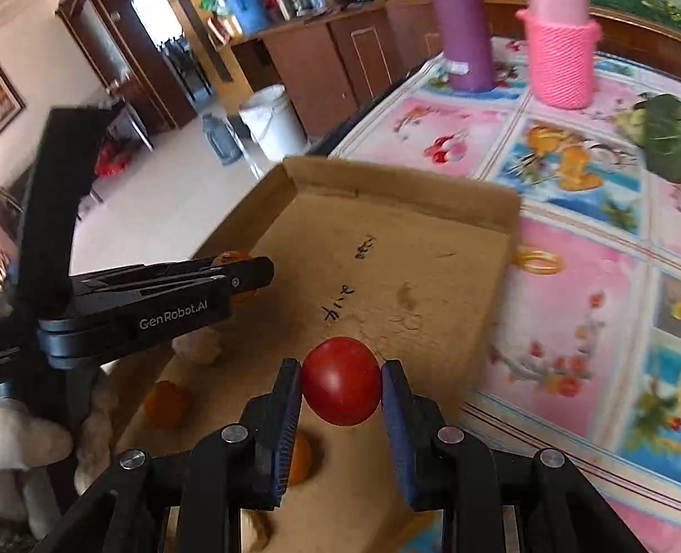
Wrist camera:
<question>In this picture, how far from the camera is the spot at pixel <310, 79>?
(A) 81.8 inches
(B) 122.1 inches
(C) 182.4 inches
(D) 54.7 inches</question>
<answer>(D) 54.7 inches</answer>
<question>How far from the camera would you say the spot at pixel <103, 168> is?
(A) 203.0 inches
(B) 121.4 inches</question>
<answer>(B) 121.4 inches</answer>
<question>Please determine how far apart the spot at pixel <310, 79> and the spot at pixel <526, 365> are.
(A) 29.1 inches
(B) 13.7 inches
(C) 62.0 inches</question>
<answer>(C) 62.0 inches</answer>
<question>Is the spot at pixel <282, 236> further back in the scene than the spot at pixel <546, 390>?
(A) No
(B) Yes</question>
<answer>(B) Yes</answer>
